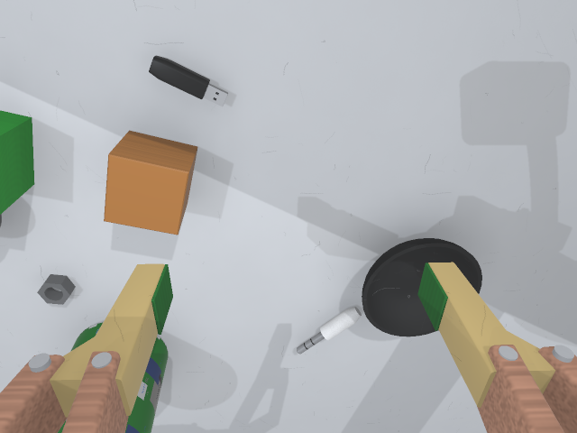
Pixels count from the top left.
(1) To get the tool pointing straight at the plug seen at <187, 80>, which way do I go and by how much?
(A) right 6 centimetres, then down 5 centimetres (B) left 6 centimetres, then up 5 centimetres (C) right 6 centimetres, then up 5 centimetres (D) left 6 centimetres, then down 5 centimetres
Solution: (B) left 6 centimetres, then up 5 centimetres
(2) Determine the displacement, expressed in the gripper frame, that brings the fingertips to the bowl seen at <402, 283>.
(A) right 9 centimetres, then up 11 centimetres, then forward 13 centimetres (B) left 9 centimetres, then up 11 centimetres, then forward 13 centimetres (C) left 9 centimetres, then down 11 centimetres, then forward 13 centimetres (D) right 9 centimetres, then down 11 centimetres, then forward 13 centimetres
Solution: (D) right 9 centimetres, then down 11 centimetres, then forward 13 centimetres
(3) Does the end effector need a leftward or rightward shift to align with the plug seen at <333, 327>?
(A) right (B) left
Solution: (A) right
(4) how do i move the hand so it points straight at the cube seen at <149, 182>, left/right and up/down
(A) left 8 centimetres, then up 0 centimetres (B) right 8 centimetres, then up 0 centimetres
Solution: (A) left 8 centimetres, then up 0 centimetres
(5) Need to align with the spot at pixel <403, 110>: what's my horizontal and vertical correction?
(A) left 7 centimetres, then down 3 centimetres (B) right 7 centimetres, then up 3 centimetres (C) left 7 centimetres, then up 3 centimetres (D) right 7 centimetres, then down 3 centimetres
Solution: (B) right 7 centimetres, then up 3 centimetres
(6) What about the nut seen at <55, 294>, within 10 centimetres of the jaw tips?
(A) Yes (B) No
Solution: (B) No
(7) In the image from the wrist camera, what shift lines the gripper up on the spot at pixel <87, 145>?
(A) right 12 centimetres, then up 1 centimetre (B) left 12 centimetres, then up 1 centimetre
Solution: (B) left 12 centimetres, then up 1 centimetre
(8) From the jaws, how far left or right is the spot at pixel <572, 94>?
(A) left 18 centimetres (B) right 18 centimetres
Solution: (B) right 18 centimetres
